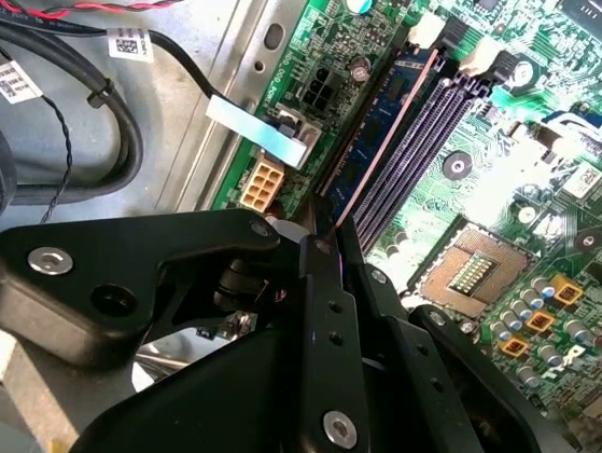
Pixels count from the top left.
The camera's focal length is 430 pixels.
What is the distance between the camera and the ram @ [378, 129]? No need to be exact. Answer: 14cm.
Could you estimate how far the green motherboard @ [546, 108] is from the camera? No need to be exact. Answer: 16cm.
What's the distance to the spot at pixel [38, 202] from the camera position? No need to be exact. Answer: 17cm.
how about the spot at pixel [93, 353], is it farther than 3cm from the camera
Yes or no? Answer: Yes.
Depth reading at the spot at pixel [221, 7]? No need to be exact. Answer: 15cm.
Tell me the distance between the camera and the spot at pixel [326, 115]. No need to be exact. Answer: 16cm.
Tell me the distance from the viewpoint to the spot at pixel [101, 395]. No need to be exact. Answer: 6cm.
